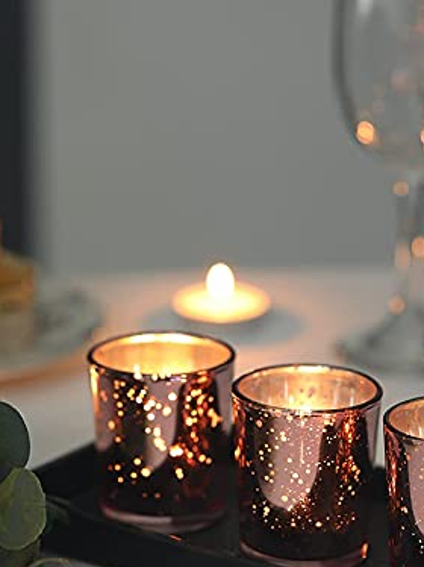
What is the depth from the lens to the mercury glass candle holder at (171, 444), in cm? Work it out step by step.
Opposite edges: (163, 331), (165, 532)
Physical size across the line of sight ≈ 8.1 cm
Apparent size = √((165 − 163)² + (532 − 331)²) = 201 px
Focal length ≈ 2280 px
Distance = focal length × physical size / apparent size = 2280 × 8.1 / 201 = 91.9 cm
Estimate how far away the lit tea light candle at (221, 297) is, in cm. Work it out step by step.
Opposite edges: (171, 303), (271, 303)
Physical size across the line of sight ≈ 5.4 cm
Apparent size = 271 − 171 = 100 px
Distance = focal length × physical size / apparent size = 2280 × 5.4 / 100 = 123.1 cm
